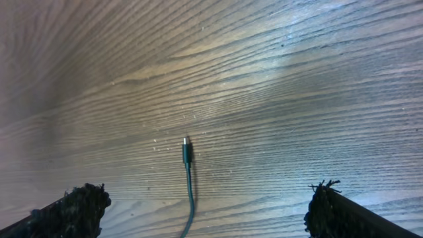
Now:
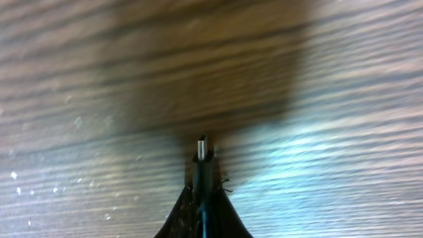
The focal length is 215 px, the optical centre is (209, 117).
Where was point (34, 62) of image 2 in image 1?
[175, 95]
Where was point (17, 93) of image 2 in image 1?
[166, 106]
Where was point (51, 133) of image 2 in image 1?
[173, 121]
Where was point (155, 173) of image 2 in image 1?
[208, 141]
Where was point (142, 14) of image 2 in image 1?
[209, 81]
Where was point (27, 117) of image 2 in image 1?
[167, 115]
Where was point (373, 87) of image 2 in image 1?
[287, 104]
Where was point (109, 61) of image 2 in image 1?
[197, 95]
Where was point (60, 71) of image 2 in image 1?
[182, 98]
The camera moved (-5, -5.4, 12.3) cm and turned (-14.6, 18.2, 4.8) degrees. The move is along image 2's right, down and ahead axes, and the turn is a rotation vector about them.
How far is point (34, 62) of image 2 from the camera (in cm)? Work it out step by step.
In image 1: (175, 95)
Lens distortion: small
With the camera's turn undone = (175, 95) rotated by (14.6, -18.2, -4.8) degrees = (89, 37)
Shift in x = 89 - 34 = 55 px
Pixels from centre = 89 - 209 = -120 px
Depth = (focal length · move right - pixels from centre · move ahead) / shift = (215 · (-5) - (-120) · 12.3) / 55 = (-1075 - (-1476)) / 55 = 401 / 55 = 7.3 cm
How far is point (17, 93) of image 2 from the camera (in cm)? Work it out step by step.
In image 1: (166, 106)
Lens distortion: small
With the camera's turn undone = (166, 106) rotated by (14.6, -18.2, -4.8) degrees = (79, 51)
Shift in x = 79 - 17 = 62 px
Pixels from centre = 79 - 209 = -130 px
Depth = (focal length · move right - pixels from centre · move ahead) / shift = (215 · (-5) - (-130) · 12.3) / 62 = (-1075 - (-1599)) / 62 = 524 / 62 = 8.5 cm
